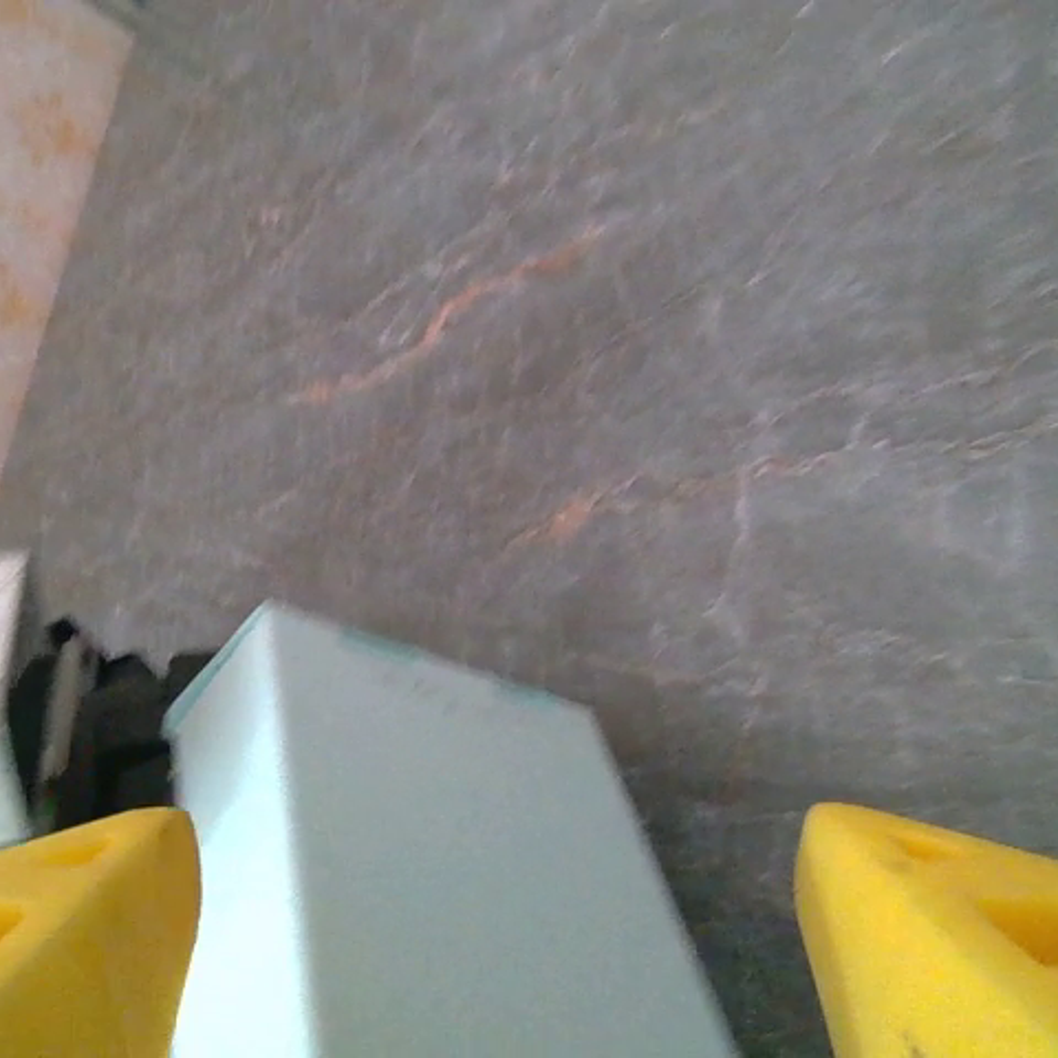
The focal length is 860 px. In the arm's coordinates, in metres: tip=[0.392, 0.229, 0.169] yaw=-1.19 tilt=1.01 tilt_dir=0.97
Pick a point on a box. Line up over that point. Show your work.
Box: pixel (422, 862)
Where the gripper would land: (920, 827)
Offset right in the picture ≈ -0.049 m
Offset up in the picture ≈ -0.004 m
Picture right, in the arm's axes = (cos(yaw), sin(yaw)) = (cos(-1.19), sin(-1.19)) = (0.372, -0.928)
Picture up, in the arm's axes = (-sin(yaw), cos(yaw)) = (0.928, 0.372)
Move = offset right · picture right + offset up · picture up = -0.049 · (0.372, -0.928) + (-0.004) · (0.928, 0.372) = (-0.022, 0.044) m
Goal = tip + move = (0.392, 0.229) + (-0.022, 0.044) = (0.370, 0.273) m
Length of the move = √((-0.022)² + 0.044²) = 0.049 m
Lined up before moving (within 0.02 m)? 0.049 ≥ 0.02, so no
